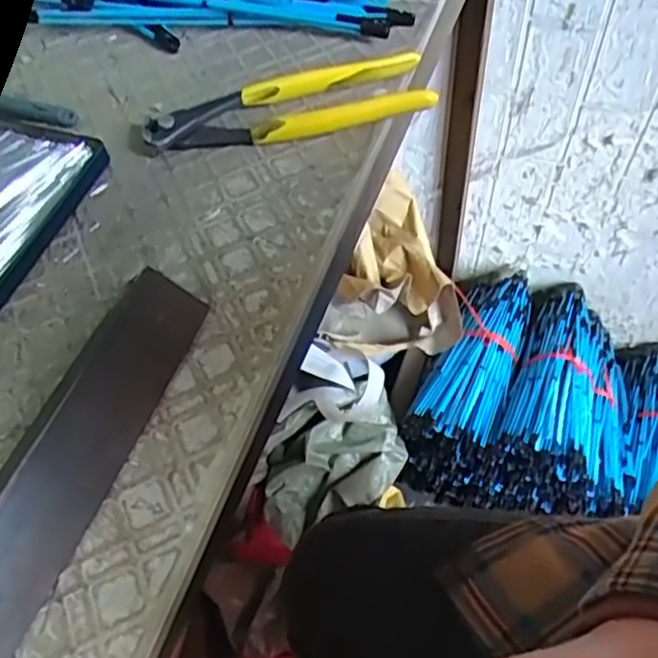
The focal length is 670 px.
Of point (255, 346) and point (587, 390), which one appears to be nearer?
point (255, 346)

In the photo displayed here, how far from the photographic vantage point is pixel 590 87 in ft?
2.503

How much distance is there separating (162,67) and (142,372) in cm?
23.4

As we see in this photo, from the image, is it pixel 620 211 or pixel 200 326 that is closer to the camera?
pixel 200 326

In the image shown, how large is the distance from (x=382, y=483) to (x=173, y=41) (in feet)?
2.090

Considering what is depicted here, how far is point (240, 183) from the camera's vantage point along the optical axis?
370 millimetres

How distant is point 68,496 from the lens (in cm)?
26.7

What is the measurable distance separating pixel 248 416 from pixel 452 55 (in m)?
0.594

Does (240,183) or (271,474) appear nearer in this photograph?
(240,183)

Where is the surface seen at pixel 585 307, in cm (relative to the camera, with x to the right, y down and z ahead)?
(40.3, -3.4, 105.0)

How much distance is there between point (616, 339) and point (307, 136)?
0.872m

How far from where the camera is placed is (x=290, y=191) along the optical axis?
1.187 ft

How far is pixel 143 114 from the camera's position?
40.7cm

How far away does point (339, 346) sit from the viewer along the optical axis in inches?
36.13

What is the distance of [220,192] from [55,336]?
11.5 centimetres

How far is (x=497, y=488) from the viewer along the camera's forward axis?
3.120 ft

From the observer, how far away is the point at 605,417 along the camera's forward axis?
97.2cm

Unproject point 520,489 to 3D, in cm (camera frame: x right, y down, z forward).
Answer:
(27.0, 22.6, 94.2)

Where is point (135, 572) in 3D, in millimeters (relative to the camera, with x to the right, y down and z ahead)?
(-75, 94, 259)

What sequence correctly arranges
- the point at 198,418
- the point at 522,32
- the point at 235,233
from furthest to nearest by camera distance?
the point at 522,32, the point at 235,233, the point at 198,418

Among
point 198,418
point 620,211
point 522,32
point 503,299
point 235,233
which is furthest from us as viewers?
point 503,299

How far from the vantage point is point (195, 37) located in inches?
17.44

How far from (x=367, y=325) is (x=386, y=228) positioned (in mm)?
147
